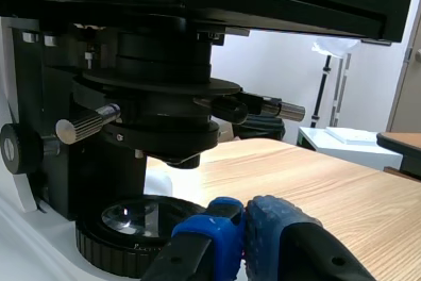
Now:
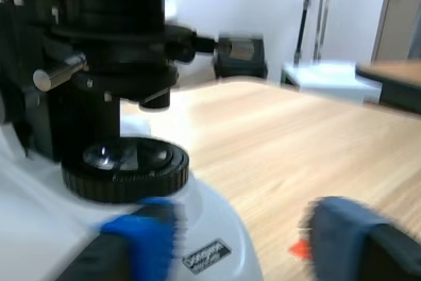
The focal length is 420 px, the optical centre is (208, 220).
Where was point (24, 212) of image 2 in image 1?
[28, 275]
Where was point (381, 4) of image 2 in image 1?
[397, 76]
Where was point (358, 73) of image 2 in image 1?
[380, 141]
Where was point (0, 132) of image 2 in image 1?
[12, 181]
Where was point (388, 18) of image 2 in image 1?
[404, 90]
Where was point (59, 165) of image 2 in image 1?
[72, 223]
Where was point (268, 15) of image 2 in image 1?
[288, 79]
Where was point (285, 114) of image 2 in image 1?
[309, 177]
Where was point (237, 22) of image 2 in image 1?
[257, 84]
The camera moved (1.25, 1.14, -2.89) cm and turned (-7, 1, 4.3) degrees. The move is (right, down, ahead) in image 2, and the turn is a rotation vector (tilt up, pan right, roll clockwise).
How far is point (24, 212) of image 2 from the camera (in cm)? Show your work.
In image 1: (28, 275)
Lens distortion: small
Corrected for the turn = (28, 275) rotated by (7, -1, -4.3) degrees = (24, 237)
Disparity in y = 237 - 212 = 25 px
Pixels from centre = 237 - 220 = 17 px
Depth = (focal length * move down - pixels from centre * move ahead) / disparity = (420 * 1.14 - 17 * (-2.89)) / 25 = (478.8 - (-49.13)) / 25 = 527.93 / 25 = 21.1 cm
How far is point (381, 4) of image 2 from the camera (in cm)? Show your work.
In image 1: (397, 76)
Lens distortion: small
Corrected for the turn = (397, 76) rotated by (7, -1, -4.3) degrees = (384, 3)
Disparity in x = 384 - 381 = 3 px, too small to triangulate
Depth by eye: about 249.4 cm
